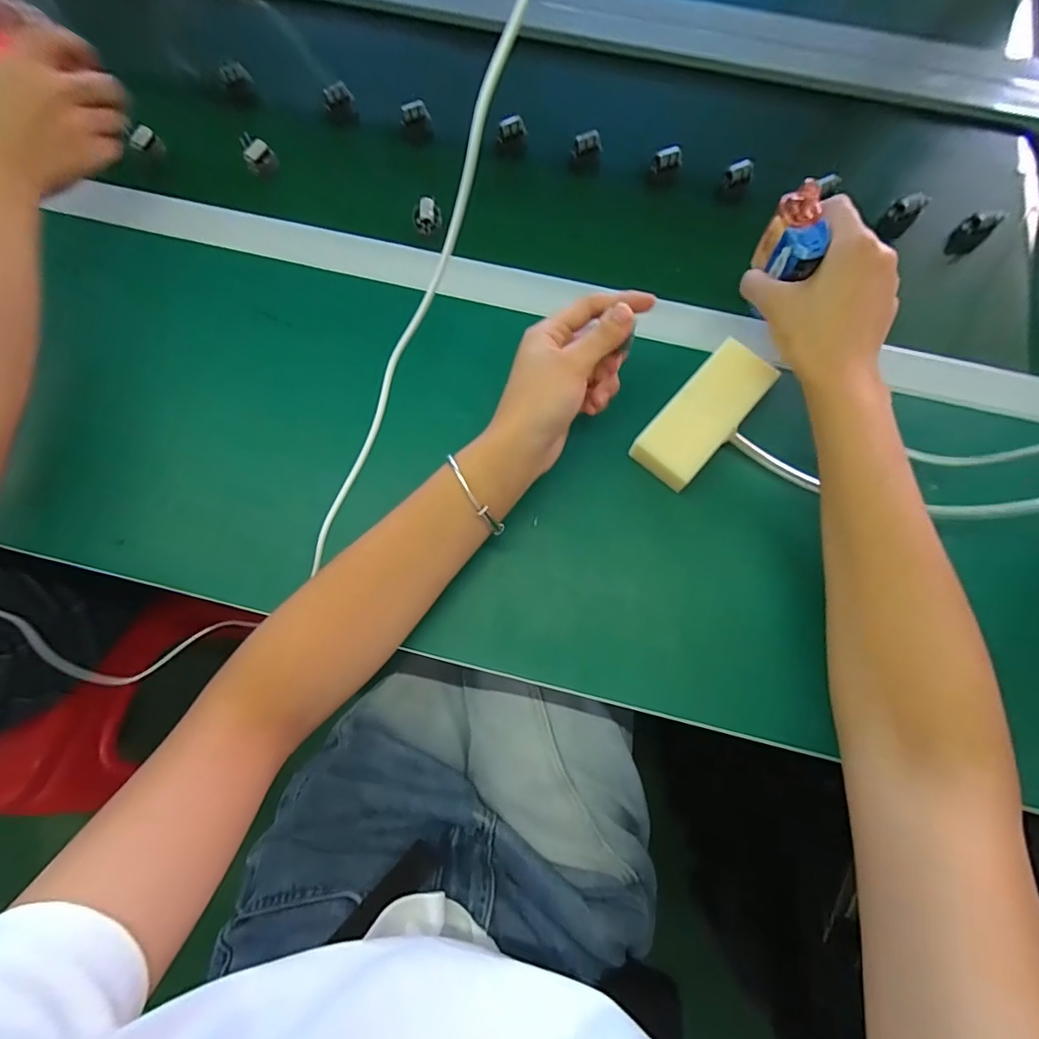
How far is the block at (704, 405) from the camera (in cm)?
39.1
